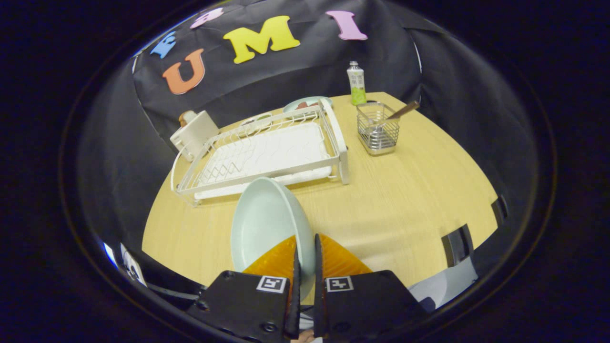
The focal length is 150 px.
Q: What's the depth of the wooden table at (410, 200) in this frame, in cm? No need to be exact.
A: about 23 cm
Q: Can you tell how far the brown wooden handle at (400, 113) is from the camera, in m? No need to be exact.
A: about 0.22 m
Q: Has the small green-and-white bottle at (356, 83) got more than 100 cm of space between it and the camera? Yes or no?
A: no
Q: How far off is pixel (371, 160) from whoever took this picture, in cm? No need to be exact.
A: about 31 cm
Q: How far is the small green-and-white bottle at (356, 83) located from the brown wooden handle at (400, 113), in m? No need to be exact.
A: about 0.31 m
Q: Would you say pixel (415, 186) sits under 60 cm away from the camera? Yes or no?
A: yes
